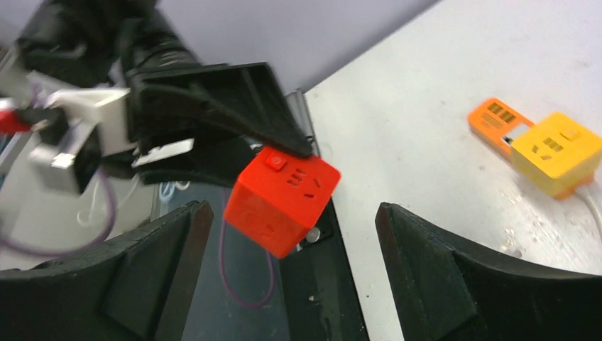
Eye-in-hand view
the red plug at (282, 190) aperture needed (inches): 2.3
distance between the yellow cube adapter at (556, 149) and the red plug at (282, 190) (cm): 30.5
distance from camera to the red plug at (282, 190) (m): 0.204
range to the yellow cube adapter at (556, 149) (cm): 31.8
